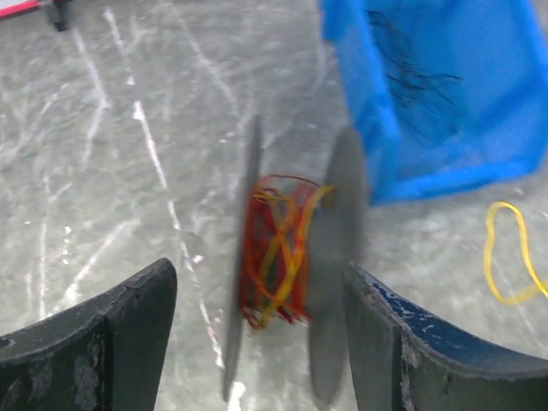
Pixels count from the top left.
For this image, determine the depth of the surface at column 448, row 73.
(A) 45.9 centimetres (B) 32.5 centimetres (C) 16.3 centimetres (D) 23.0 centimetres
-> A
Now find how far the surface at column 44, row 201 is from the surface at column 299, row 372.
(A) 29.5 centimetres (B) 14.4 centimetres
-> A
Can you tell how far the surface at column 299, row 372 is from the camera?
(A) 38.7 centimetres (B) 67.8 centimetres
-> A
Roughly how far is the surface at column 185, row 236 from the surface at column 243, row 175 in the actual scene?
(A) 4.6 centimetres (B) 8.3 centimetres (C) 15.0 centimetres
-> B
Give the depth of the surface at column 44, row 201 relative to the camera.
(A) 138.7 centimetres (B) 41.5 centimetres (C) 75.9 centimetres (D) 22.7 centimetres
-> B
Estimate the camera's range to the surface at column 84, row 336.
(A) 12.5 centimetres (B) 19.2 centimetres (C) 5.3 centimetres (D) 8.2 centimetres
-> D
